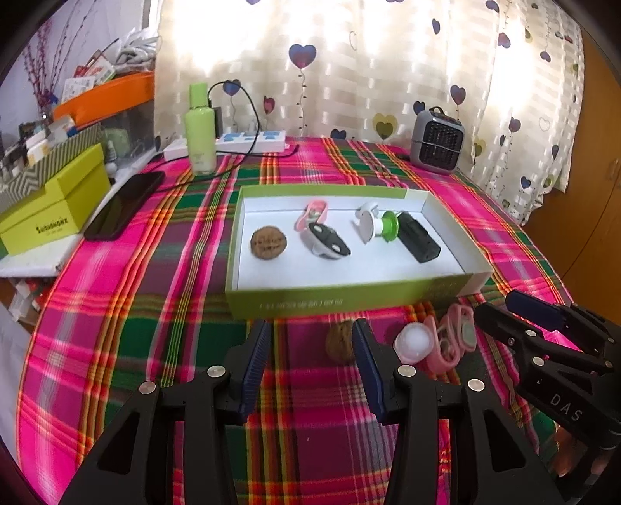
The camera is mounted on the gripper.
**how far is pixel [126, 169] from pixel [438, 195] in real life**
63.1 cm

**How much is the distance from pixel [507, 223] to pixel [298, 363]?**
Somewhere around 44.6 cm.

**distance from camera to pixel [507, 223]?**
Estimated at 33.4 cm.

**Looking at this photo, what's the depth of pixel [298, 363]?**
I'd estimate 15.3 cm.

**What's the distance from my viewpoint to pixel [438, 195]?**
Approximately 35.8 cm.

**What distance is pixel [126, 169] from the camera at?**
It's about 38.0 cm away.

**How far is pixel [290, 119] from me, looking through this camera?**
It's 50.4 cm away.

